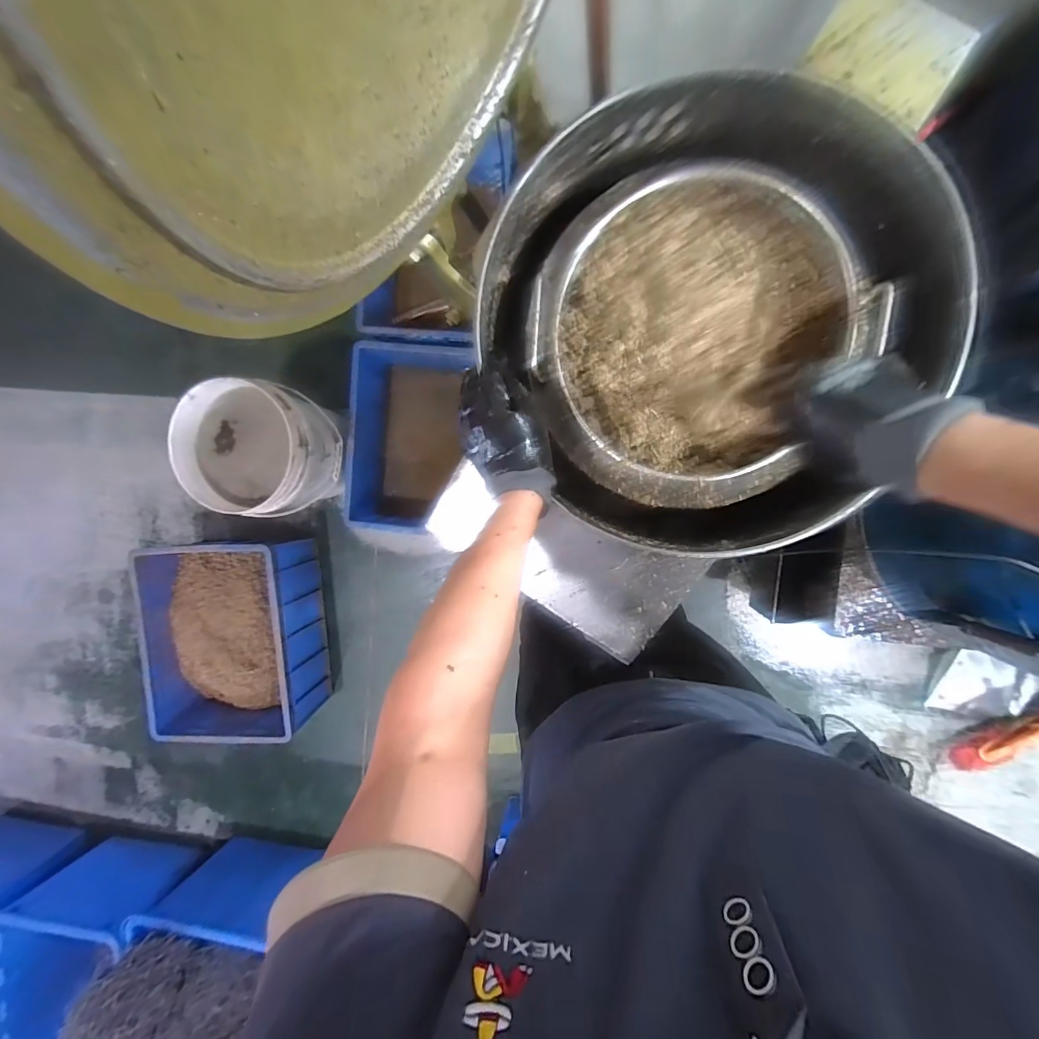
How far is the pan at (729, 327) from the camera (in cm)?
52.8
